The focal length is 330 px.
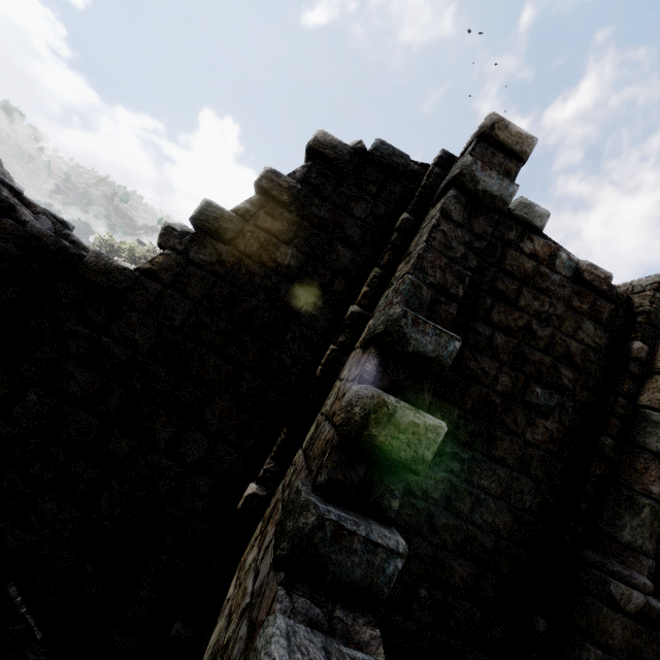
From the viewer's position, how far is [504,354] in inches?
206

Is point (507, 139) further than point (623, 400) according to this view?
No

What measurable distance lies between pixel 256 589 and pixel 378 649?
1018 mm

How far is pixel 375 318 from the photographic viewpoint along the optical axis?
3.84 metres

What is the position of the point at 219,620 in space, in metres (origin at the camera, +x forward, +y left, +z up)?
(3.21, 1.08, -2.82)

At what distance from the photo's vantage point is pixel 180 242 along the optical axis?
468cm

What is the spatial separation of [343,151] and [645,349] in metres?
5.72

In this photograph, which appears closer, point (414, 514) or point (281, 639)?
point (281, 639)

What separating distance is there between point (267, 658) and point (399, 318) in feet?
8.61

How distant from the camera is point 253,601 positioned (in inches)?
96.2

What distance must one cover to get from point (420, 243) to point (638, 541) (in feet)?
16.2

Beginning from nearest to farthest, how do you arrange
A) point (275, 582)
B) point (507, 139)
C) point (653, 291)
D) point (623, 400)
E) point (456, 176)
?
point (275, 582), point (456, 176), point (507, 139), point (623, 400), point (653, 291)

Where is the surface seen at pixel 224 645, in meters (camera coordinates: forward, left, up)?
(2.56, 0.82, -2.44)

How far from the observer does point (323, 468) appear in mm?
2652

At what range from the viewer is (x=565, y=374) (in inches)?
210

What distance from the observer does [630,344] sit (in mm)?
5348

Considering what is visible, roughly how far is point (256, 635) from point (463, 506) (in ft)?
12.2

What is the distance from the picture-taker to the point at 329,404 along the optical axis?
3939mm

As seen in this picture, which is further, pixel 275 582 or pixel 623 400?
pixel 623 400

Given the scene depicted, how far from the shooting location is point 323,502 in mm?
2449

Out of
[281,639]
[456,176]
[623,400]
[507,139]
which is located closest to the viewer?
[281,639]

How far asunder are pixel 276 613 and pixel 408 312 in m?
2.56

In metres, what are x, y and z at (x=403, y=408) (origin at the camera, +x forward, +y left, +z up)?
(2.70, -0.60, -0.65)
